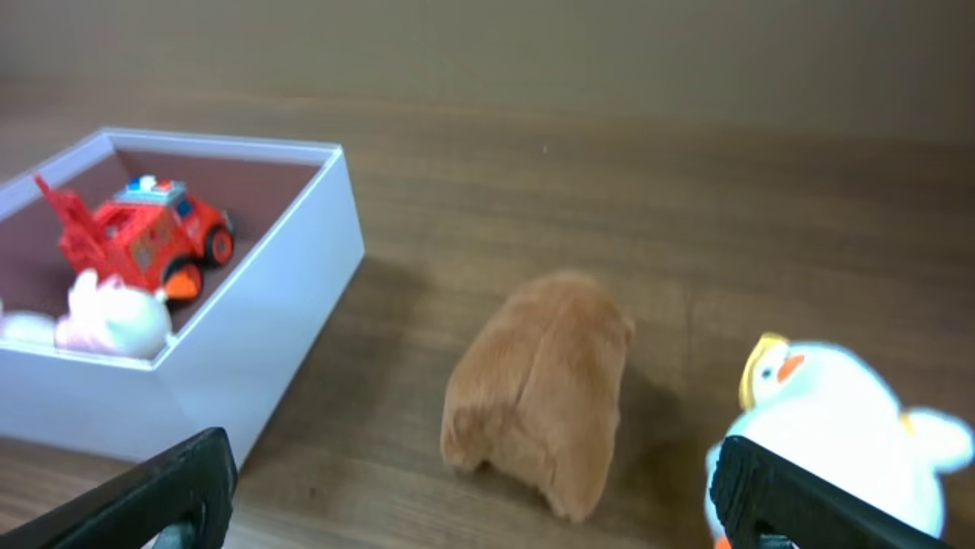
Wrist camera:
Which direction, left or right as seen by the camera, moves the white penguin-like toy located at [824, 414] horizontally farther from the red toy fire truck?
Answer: Right.
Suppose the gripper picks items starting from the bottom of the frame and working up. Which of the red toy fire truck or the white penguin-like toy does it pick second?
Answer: The red toy fire truck.
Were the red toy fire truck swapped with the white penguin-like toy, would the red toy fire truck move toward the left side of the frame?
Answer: No.
